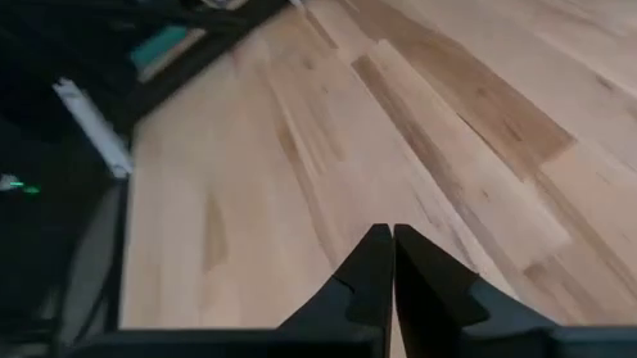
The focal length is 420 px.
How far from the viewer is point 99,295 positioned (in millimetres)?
440

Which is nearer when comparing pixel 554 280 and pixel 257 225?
pixel 554 280

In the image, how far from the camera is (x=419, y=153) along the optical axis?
1.017 feet

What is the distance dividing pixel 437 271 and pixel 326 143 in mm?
306

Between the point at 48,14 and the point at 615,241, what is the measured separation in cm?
63.6

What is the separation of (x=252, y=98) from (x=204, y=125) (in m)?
0.074

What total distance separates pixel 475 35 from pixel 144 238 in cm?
38.6

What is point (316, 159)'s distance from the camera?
372mm

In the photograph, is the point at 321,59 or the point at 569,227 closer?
the point at 569,227

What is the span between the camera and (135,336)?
3.7 centimetres

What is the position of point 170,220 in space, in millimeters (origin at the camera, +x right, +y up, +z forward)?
(-154, -43, 454)

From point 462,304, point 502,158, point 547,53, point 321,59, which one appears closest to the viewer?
point 462,304

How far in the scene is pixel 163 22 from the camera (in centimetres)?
56.7

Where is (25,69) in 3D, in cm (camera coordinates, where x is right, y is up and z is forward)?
(-36.4, 13.7, 54.8)

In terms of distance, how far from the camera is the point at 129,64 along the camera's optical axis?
2.181 ft

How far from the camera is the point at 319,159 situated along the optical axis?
37.1cm

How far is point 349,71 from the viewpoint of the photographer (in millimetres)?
417

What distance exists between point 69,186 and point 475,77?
0.654 metres

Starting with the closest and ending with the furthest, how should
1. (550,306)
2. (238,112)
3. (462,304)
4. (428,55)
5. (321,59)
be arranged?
1. (462,304)
2. (550,306)
3. (428,55)
4. (321,59)
5. (238,112)

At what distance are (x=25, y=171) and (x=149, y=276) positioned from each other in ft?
1.403

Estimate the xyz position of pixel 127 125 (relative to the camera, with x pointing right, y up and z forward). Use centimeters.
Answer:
(-27.6, 7.9, 63.2)

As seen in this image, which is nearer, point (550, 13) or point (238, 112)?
point (550, 13)

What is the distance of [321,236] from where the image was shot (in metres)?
0.322
